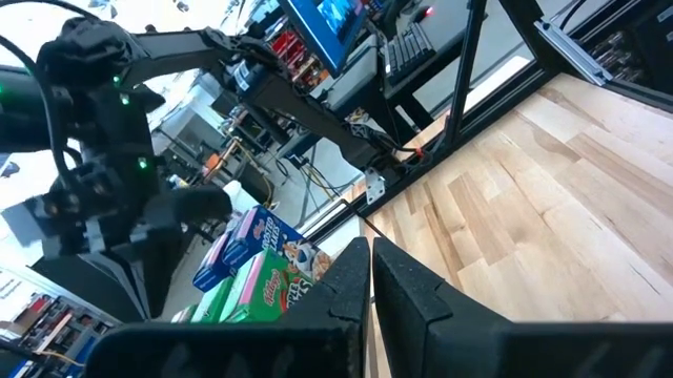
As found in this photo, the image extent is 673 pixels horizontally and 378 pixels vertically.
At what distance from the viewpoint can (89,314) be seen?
463.5 centimetres

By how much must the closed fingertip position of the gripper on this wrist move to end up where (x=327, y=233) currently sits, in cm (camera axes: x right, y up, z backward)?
(-3.9, -8.1, -71.4)

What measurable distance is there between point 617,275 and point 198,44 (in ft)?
1.768

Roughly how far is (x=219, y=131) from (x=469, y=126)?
4.985m

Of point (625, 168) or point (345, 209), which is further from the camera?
point (345, 209)

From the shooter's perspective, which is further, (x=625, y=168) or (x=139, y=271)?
(x=625, y=168)

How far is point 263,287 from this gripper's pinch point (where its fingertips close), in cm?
17.8

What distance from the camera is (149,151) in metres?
0.312

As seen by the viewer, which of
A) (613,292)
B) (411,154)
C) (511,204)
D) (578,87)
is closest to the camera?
(613,292)

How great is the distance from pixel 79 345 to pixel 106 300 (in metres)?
0.608

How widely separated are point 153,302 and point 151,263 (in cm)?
3.6

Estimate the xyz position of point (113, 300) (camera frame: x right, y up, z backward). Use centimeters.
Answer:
(-321.9, -154.7, -479.0)

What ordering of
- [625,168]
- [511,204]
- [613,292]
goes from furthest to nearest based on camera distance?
[511,204], [625,168], [613,292]

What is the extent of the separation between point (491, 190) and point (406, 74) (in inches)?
23.53

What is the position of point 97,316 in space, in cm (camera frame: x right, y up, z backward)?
(-335.3, -172.4, -466.0)

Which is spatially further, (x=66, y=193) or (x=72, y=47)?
(x=72, y=47)

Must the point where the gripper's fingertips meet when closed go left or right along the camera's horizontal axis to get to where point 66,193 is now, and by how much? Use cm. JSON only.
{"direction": "left", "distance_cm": 21.1}

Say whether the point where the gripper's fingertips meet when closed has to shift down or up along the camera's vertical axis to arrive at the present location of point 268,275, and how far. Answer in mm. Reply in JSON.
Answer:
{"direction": "down", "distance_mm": 48}

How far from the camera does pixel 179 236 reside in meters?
0.307

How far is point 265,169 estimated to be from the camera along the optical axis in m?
5.094

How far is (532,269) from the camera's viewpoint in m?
0.399

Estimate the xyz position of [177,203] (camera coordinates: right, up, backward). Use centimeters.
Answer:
(-12.1, -0.8, -25.2)

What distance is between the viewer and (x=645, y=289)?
0.307 meters

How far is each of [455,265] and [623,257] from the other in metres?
0.196

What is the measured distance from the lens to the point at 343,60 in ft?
3.171

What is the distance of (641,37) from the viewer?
57.2cm

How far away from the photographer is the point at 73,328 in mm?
4449
